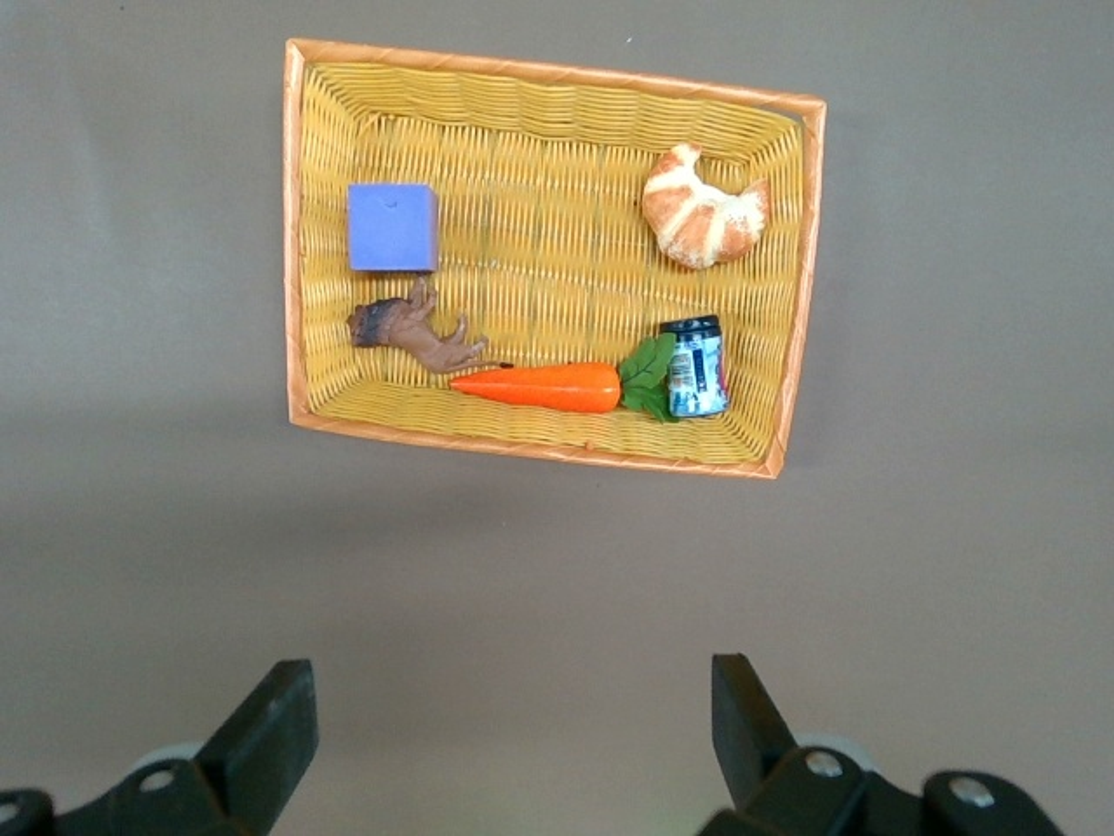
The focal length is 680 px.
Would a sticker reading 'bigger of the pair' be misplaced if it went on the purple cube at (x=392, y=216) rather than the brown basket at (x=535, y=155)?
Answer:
yes
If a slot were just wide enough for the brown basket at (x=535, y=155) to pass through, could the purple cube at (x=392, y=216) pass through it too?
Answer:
yes
